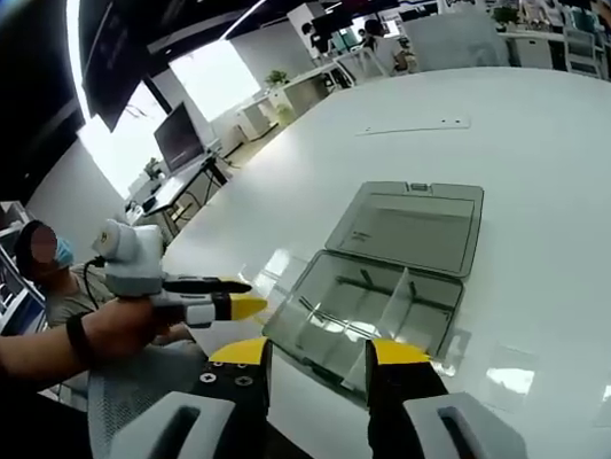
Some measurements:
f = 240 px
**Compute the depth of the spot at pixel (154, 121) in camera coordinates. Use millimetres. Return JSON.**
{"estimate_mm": 3227}

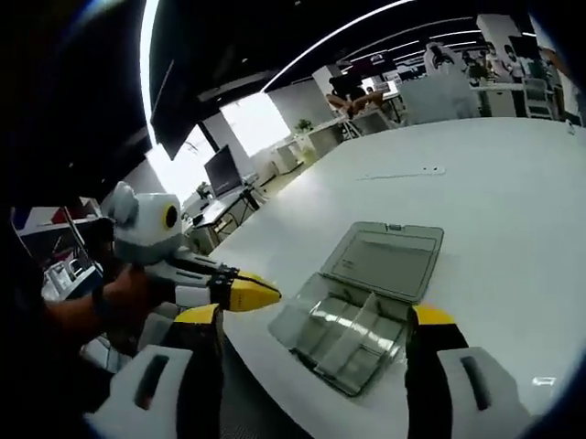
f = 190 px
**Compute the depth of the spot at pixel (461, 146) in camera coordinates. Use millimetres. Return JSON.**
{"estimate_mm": 444}

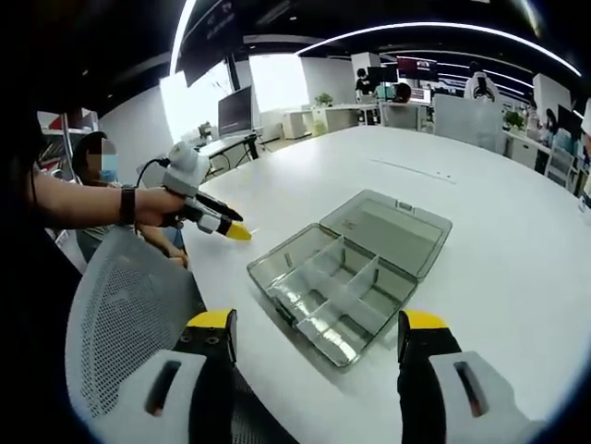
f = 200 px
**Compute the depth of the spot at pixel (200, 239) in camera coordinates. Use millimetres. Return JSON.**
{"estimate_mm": 377}

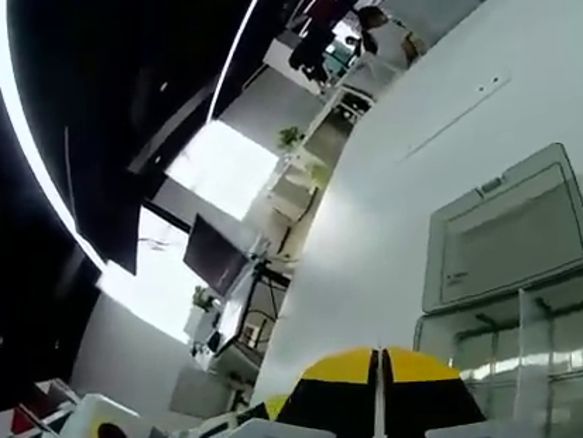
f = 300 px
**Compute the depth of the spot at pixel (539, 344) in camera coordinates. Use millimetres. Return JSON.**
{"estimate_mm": 134}

